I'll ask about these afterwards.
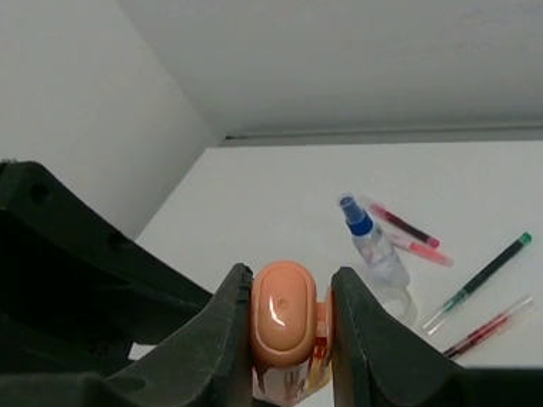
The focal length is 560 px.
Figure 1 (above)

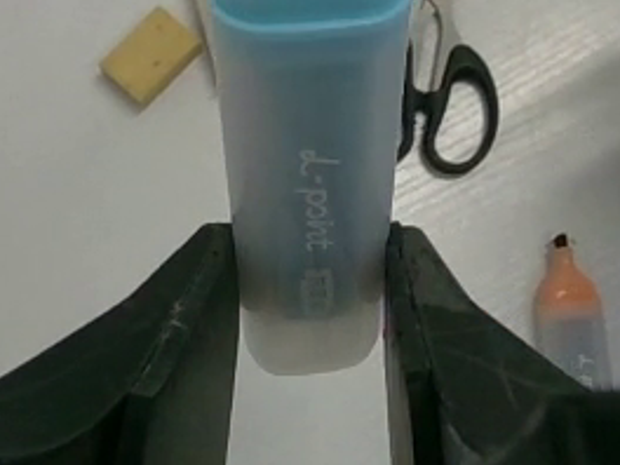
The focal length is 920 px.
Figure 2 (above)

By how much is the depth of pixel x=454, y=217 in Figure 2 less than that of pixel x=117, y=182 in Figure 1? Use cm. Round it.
65cm
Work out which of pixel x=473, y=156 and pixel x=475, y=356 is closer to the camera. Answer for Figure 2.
pixel x=475, y=356
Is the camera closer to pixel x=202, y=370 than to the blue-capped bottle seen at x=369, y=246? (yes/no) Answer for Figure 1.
yes
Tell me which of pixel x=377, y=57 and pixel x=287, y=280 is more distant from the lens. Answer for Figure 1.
pixel x=377, y=57
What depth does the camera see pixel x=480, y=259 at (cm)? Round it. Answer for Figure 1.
~55cm
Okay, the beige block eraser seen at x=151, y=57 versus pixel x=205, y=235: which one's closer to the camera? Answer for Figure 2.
pixel x=205, y=235
